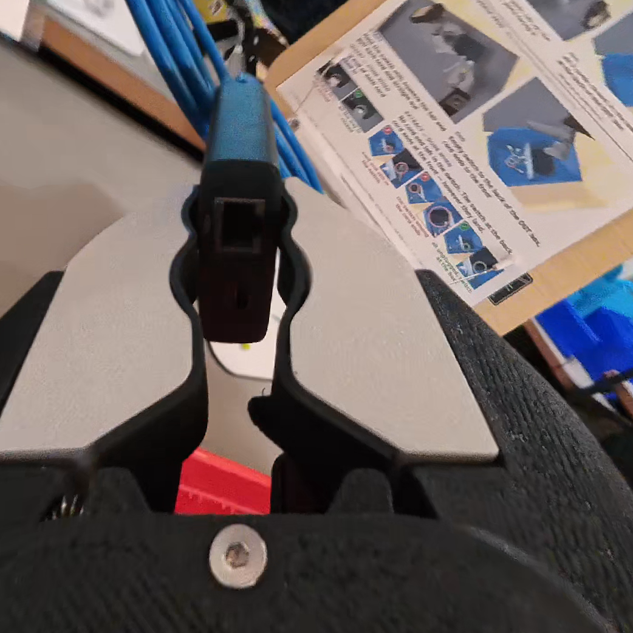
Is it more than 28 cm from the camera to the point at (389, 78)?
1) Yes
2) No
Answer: 1
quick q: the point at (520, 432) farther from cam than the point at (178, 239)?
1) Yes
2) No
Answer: 2
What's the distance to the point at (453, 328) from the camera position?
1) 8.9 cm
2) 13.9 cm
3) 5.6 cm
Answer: 1
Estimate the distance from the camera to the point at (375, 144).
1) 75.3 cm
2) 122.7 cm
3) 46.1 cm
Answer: 3
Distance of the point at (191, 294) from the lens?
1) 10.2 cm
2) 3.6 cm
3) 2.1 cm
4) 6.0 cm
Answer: 1
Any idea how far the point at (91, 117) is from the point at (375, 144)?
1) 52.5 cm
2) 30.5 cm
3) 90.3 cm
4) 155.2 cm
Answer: 2
